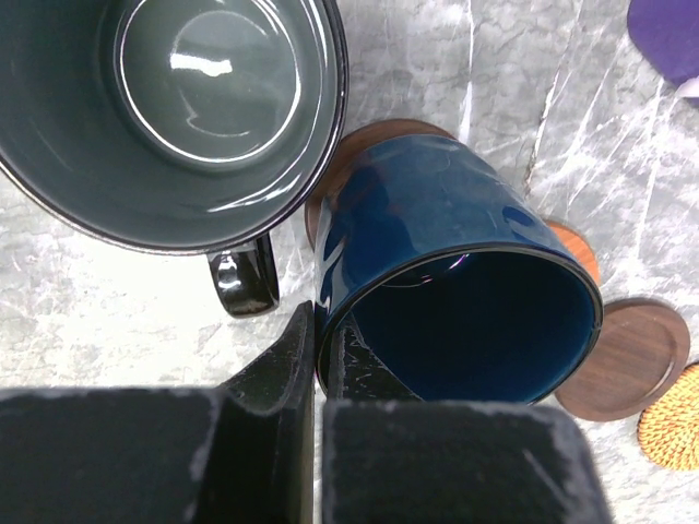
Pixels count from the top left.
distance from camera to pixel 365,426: 3.2 centimetres
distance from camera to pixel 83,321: 22.2 centimetres
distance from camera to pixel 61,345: 22.5 centimetres
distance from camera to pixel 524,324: 16.5 centimetres
